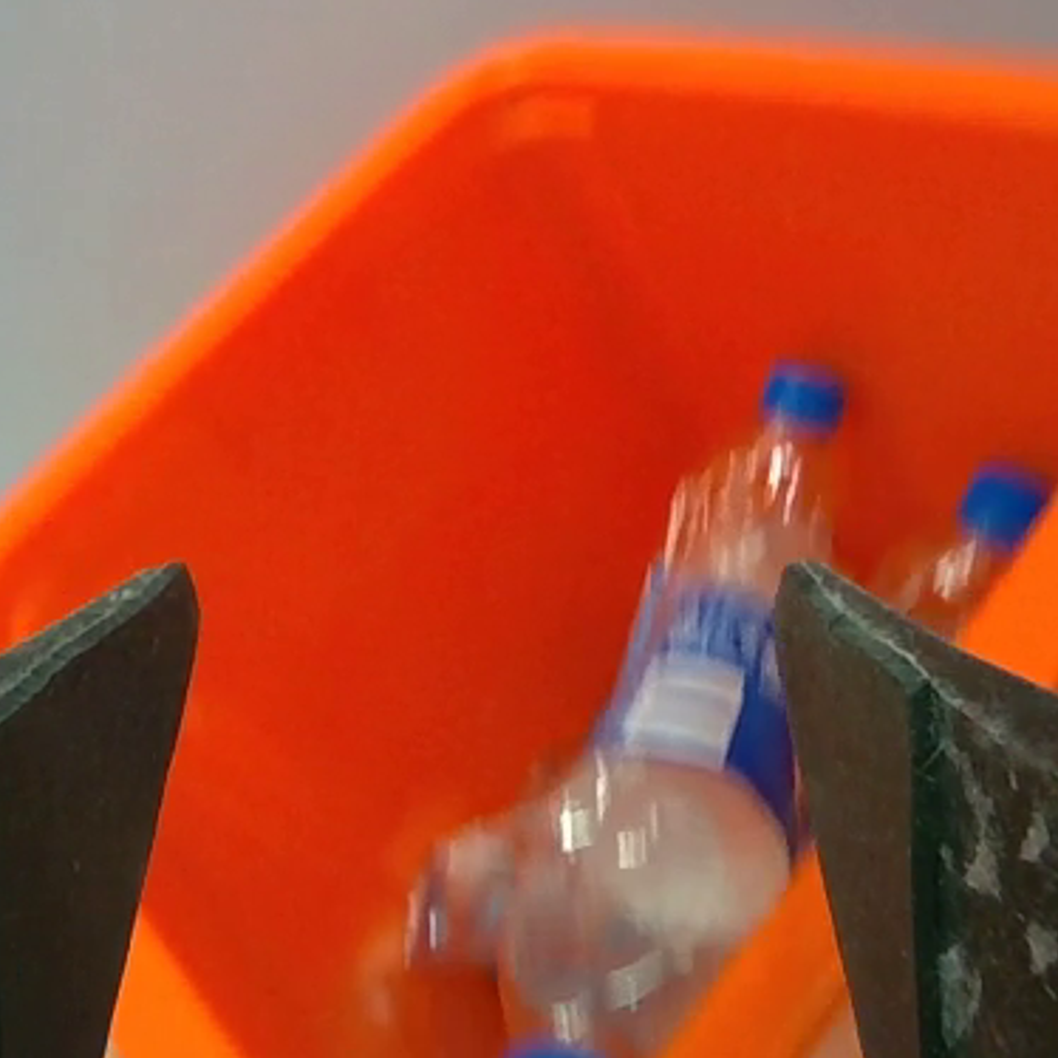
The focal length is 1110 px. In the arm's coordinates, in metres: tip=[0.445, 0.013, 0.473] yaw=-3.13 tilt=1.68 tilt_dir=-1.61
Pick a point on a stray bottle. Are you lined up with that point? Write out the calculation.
Stray bottle: at (612, 892)
Going straight down, the gripper lands at: (740, 926)
Error right in the image ≈ -0.025 m
Error up in the image ≈ 0.009 m
Image right, in the arm's axes = (cos(yaw), sin(yaw)) = (cos(-3.13), sin(-3.13)) = (-1.000, -0.012)
Image up, in the arm's axes = (-sin(yaw), cos(yaw)) = (0.012, -1.000)
Move = error right × image right + error up × image up = -0.025 × (-1.000, -0.012) + 0.009 × (0.012, -1.000) = (0.025, -0.009) m
New position = tip + move = (0.445, 0.013) + (0.025, -0.009) = (0.470, 0.004) m
Length of the move = √(0.025² + (-0.009)²) = 0.027 m
Lined up (within 0.02 m)? 0.027 ≥ 0.02, so no
